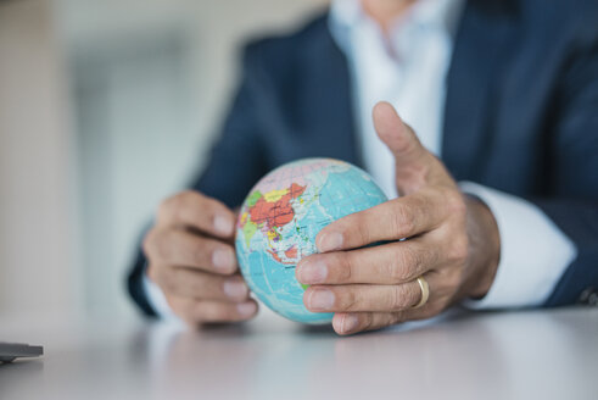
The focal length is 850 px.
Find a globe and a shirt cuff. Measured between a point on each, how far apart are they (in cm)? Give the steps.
Globe: at (295, 226), depth ≈ 51.0 cm
Shirt cuff: at (523, 251), depth ≈ 57.3 cm
Gap in the image plane ≈ 15.4 cm
Depth gap = 57.3 - 51.0 = 6.3 cm
Distance = √(gap in the image plane² + depth gap²) = √(15.4² + 6.3²) = 16.6 cm
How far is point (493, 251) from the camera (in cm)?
57.6
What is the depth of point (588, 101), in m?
0.70
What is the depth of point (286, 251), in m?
0.51
